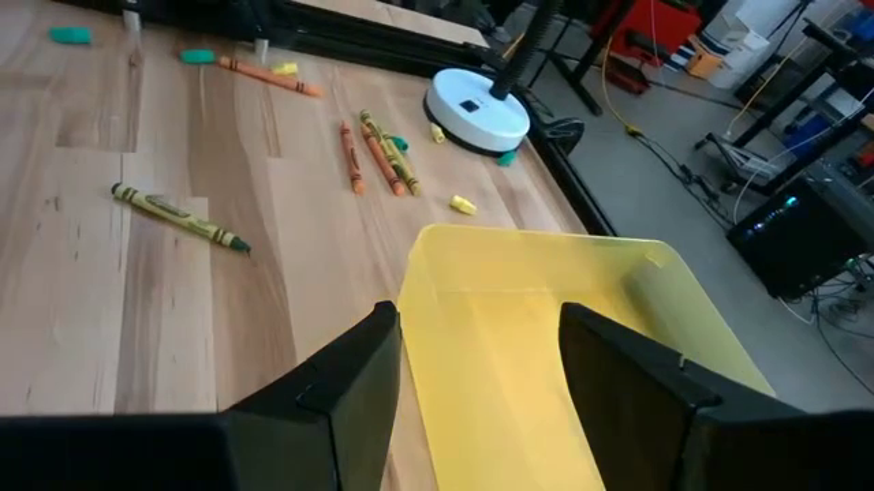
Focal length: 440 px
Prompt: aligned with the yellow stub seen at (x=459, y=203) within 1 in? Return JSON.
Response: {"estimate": false}

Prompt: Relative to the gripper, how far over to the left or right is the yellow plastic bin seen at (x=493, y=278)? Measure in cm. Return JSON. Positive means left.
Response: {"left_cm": -2.7}

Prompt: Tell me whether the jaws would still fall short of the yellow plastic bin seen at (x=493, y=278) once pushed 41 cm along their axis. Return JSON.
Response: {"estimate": false}

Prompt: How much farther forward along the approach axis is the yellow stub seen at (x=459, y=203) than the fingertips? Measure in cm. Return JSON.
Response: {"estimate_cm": 30.4}

